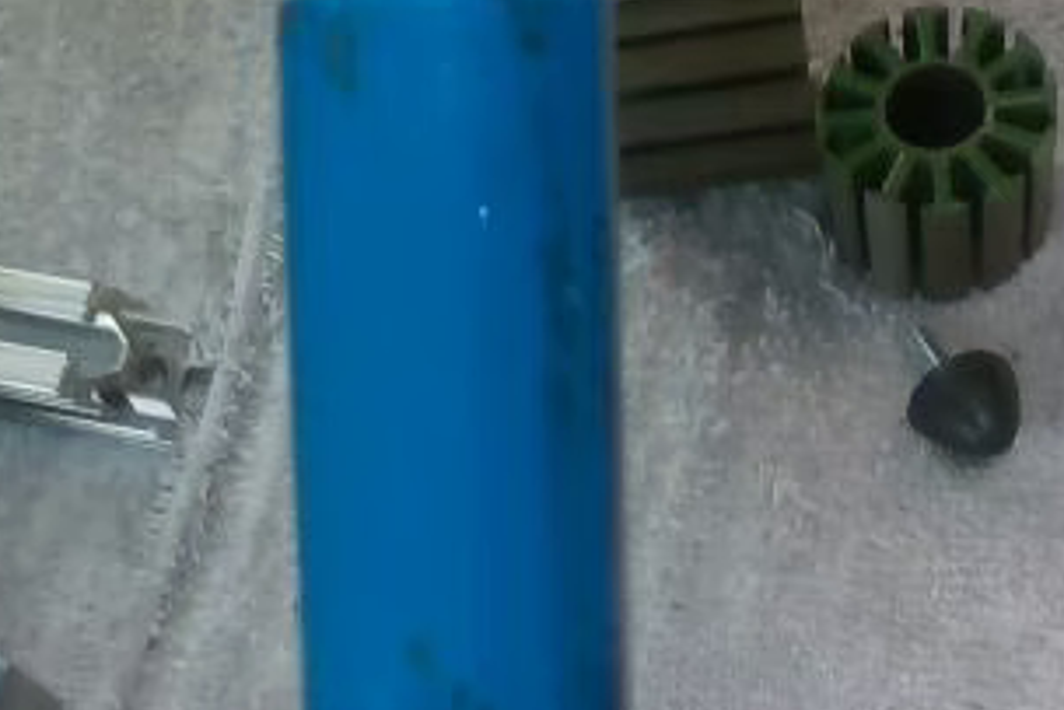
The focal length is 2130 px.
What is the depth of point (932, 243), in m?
0.374
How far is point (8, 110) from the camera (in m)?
0.466
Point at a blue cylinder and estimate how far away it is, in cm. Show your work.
Position in the image: (446, 99)
Edge pixels: (303, 543), (614, 533)
Size in pixels = sqrt((614 - 303)**2 + (543 - 533)**2) = 311 px
Physical size ~ 1.4 cm
Distance = focal length * physical size / size in pixels = 2130 * 1.4 / 311 = 9.6 cm
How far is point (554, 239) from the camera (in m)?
0.094
